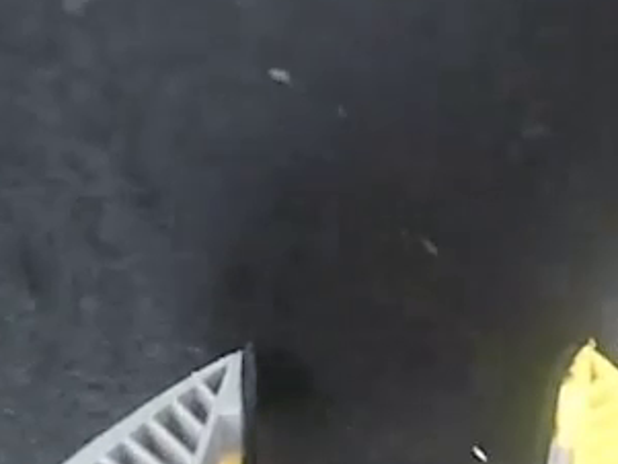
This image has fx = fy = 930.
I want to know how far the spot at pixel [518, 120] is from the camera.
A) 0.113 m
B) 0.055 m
A) 0.113 m
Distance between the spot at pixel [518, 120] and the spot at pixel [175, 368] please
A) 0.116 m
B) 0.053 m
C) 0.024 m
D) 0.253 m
B) 0.053 m
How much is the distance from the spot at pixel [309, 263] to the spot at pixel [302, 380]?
0.016 m
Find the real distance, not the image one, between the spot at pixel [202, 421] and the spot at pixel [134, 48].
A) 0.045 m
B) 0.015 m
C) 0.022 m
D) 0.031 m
A) 0.045 m
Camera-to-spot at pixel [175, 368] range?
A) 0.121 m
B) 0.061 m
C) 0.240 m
A) 0.121 m
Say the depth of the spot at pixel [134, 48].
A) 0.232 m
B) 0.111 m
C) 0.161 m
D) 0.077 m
B) 0.111 m
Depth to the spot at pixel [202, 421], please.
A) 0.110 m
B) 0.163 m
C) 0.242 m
A) 0.110 m
